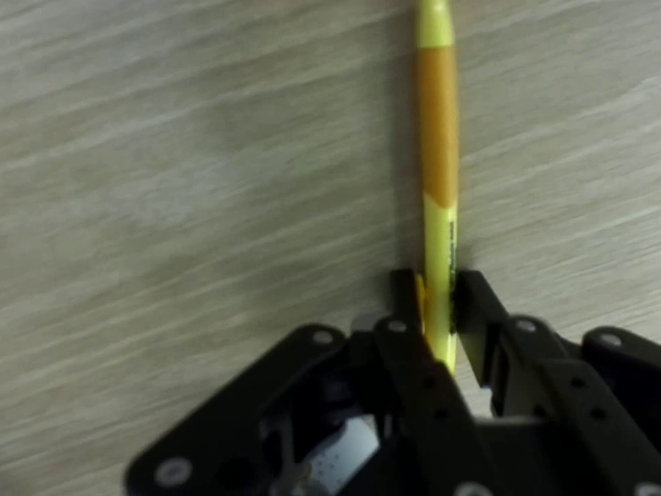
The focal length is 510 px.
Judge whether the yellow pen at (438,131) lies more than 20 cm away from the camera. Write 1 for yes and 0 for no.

0

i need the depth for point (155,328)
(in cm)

I'd say 16.7 cm.

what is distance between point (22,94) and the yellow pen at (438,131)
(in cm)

Just about 11.1 cm.

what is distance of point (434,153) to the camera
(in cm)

The camera is 14.2 cm from point (434,153).

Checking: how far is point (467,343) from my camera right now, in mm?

Its depth is about 162 mm.

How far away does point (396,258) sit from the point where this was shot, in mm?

That's 162 mm.

